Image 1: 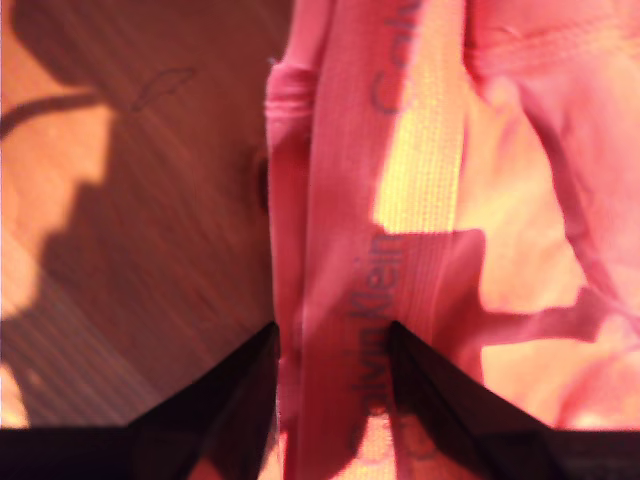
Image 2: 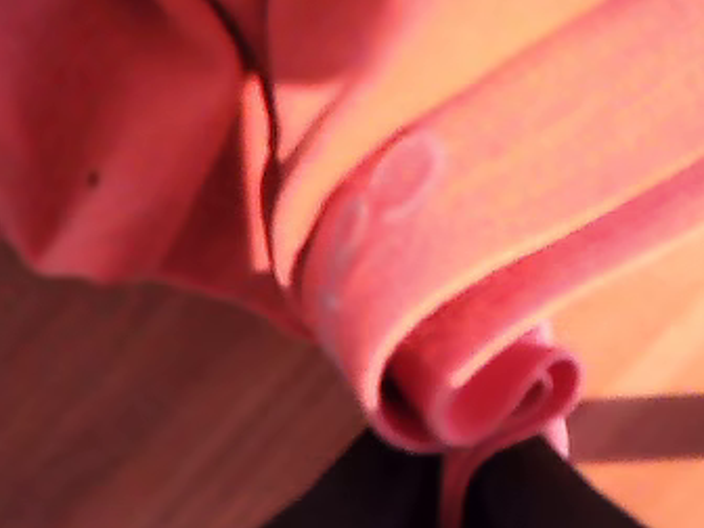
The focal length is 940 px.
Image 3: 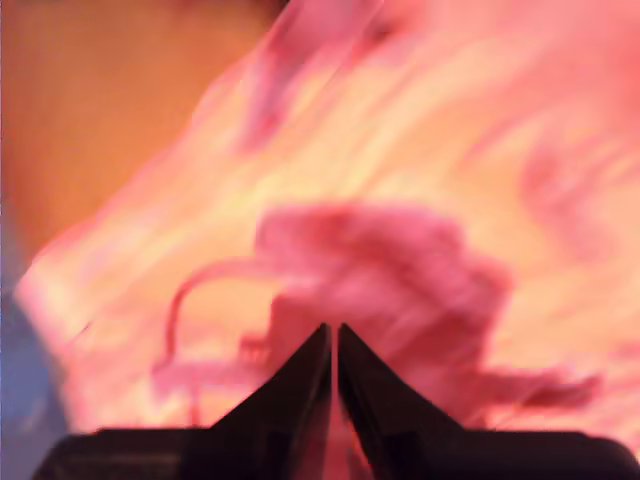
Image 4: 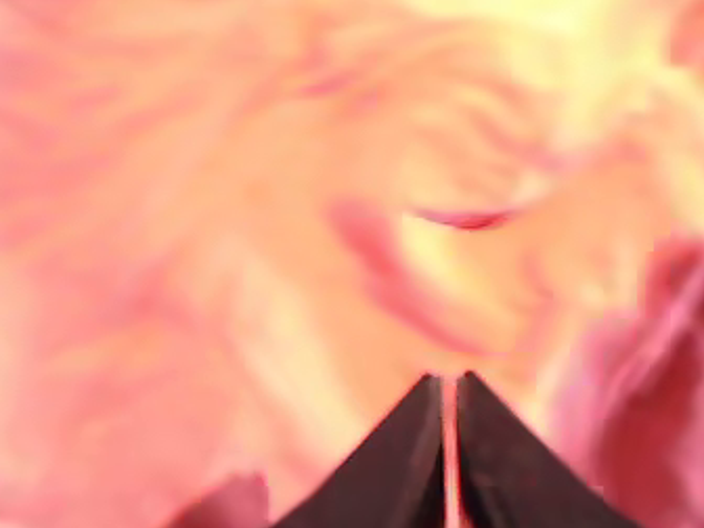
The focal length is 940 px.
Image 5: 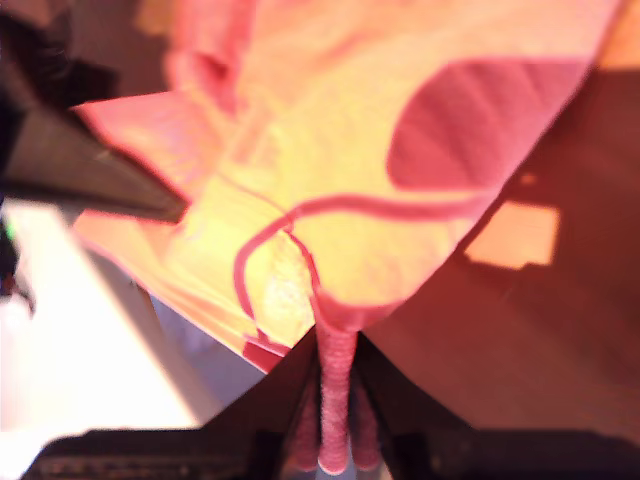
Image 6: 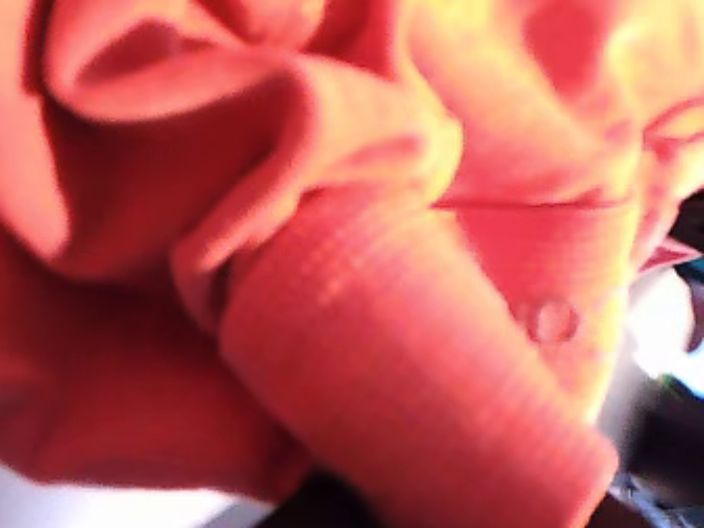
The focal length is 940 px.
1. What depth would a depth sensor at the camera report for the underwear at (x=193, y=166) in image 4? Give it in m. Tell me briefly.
Roughly 0.262 m.
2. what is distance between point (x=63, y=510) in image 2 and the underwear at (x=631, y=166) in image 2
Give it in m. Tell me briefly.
Best guess: 0.105 m.
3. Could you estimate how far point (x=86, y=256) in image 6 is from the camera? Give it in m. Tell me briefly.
0.102 m or so.
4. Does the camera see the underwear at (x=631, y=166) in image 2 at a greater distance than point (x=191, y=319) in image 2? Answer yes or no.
No.
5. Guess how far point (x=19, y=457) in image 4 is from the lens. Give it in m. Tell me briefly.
0.249 m from the camera.
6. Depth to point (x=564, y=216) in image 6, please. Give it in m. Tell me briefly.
That's 0.134 m.
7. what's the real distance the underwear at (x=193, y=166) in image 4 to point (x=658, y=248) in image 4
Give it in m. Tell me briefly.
I get 0.132 m.
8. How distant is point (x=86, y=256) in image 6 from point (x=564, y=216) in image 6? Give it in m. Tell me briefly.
Looks like 0.067 m.
